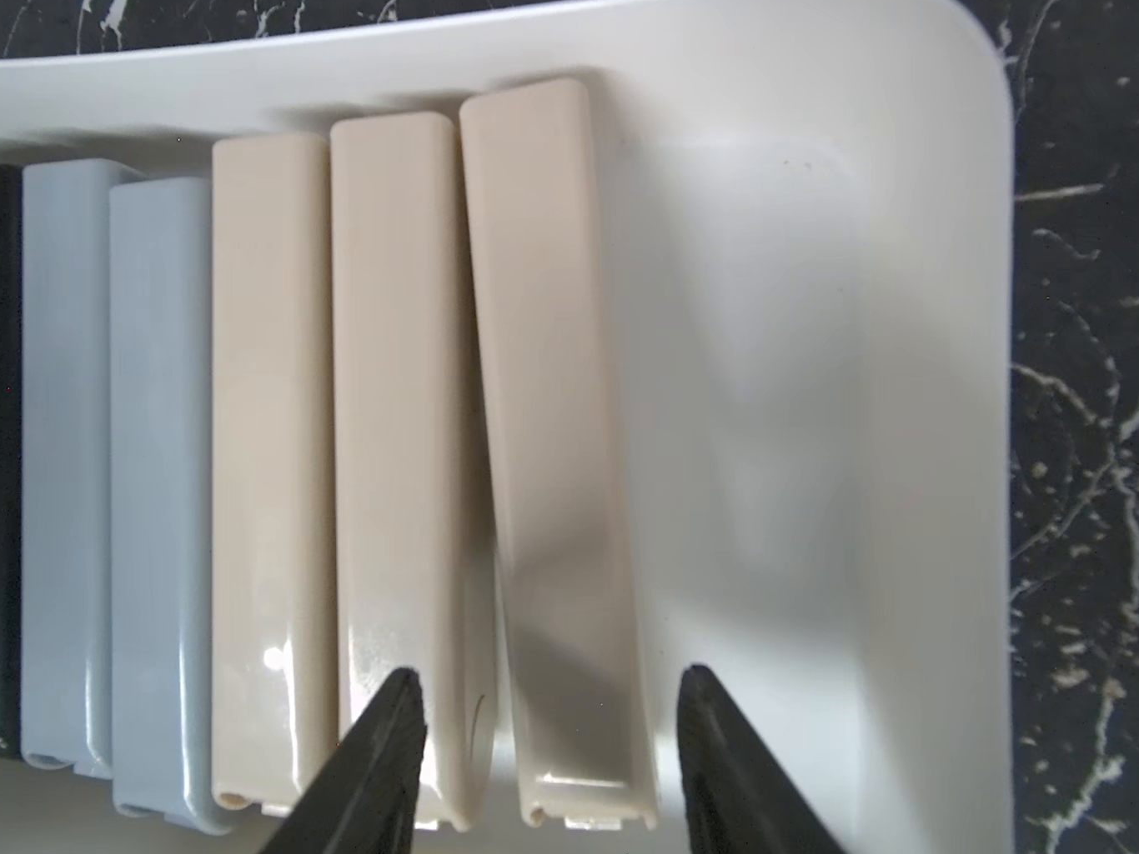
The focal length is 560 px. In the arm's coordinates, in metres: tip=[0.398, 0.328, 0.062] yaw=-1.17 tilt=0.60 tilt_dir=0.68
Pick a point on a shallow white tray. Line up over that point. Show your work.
Shallow white tray: at (801, 103)
Where the gripper would land: (573, 667)
Offset right in the picture ≈ 0.050 m
Offset up in the picture ≈ 0.112 m
Picture right, in the arm's axes = (cos(yaw), sin(yaw)) = (cos(-1.17), sin(-1.17)) = (0.390, -0.921)
Picture up, in the arm's axes = (-sin(yaw), cos(yaw)) = (0.921, 0.390)
Move = offset right · picture right + offset up · picture up = 0.050 · (0.390, -0.921) + 0.112 · (0.921, 0.390) = (0.123, -0.002) m
Target = tip + move = (0.398, 0.328) + (0.123, -0.002) = (0.521, 0.326) m
Length of the move = √(0.123² + (-0.002)²) = 0.123 m
Lined up to begin with (within 0.02 m)? 0.123 ≥ 0.02, so no
